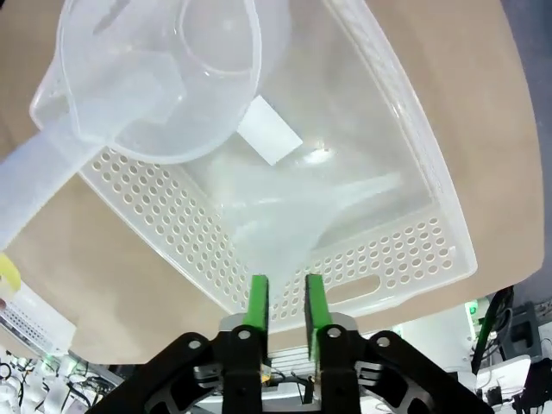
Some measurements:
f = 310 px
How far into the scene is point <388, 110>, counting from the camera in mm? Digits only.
217
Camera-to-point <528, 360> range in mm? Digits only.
596
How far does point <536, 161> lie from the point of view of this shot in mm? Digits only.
211
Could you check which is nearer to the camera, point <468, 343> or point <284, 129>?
point <284, 129>
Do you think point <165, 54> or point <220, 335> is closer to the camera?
point <220, 335>
